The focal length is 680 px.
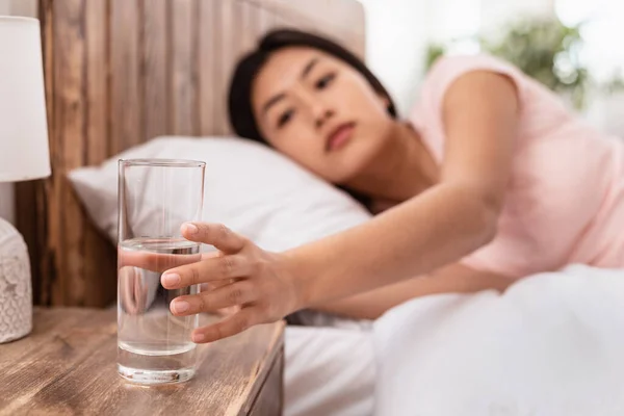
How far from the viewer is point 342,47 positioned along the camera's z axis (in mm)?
1731

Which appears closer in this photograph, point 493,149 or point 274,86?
point 493,149

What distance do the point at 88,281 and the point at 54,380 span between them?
57 cm

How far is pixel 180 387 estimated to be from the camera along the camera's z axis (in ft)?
2.15

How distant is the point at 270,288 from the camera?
2.31 ft

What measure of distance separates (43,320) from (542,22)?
277 centimetres

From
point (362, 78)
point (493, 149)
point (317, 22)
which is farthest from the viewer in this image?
point (317, 22)

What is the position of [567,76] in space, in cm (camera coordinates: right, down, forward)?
(114, -59, 302)

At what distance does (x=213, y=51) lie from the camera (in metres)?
1.67

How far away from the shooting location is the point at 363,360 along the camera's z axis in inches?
38.5

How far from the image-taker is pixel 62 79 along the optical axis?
1135 millimetres

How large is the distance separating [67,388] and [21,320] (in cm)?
20

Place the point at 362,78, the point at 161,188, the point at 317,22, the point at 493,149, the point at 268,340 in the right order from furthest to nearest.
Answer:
the point at 317,22
the point at 362,78
the point at 493,149
the point at 268,340
the point at 161,188

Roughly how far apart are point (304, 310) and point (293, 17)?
4.25ft

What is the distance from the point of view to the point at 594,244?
4.23 feet

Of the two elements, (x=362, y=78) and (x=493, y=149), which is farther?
(x=362, y=78)

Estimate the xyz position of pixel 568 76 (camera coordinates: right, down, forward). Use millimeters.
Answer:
(1145, -588, 3021)

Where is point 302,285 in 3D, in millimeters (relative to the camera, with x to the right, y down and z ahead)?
(-11, 86, 754)

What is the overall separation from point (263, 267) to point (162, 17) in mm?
923

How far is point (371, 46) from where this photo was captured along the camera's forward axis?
3367 millimetres

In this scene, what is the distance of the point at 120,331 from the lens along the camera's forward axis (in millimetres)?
665

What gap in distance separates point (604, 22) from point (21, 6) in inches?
120

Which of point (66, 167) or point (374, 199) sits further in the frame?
point (374, 199)
